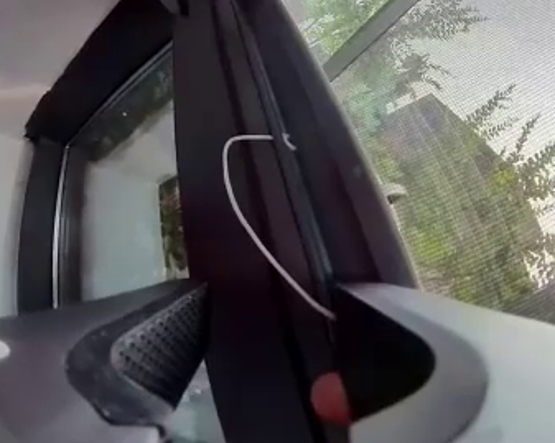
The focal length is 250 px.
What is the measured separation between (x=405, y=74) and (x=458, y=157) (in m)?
0.193

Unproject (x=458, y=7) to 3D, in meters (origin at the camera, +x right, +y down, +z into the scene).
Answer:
(0.342, -0.360, 0.292)

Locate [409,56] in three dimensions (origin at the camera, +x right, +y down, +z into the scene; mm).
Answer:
(255, -293, 374)

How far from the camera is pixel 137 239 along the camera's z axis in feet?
2.368

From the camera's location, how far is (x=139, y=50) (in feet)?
1.174

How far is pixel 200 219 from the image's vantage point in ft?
0.450

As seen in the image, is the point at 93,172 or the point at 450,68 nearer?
the point at 450,68

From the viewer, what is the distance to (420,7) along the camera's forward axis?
1.114 feet

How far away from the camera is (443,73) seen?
334 millimetres

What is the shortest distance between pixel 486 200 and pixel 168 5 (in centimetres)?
47.4

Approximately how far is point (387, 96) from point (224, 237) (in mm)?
428

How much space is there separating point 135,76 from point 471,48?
2.102 feet

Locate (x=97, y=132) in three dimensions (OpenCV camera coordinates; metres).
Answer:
(-0.454, -0.203, 0.519)

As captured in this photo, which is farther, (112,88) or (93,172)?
(93,172)

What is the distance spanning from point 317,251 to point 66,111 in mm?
643

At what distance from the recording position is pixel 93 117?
472 millimetres

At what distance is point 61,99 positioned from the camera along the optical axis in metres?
0.396

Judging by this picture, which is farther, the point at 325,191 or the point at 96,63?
the point at 96,63

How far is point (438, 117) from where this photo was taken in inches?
12.30

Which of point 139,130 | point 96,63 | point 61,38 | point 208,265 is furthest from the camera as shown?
point 139,130

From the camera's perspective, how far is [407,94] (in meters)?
0.363

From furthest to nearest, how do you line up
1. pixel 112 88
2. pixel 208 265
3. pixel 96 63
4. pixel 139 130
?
pixel 139 130, pixel 112 88, pixel 96 63, pixel 208 265
